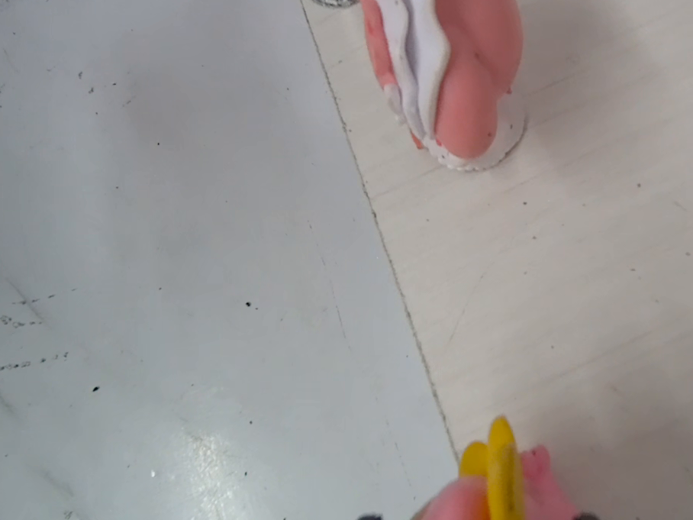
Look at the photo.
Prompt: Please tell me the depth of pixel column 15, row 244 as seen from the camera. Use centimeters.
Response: 30.2

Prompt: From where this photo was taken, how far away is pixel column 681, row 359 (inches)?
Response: 4.6

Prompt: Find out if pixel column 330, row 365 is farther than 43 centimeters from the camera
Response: No

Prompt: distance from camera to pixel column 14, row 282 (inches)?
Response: 11.6

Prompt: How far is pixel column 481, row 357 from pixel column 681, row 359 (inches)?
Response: 2.1

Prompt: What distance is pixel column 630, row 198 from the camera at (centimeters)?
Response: 13.2

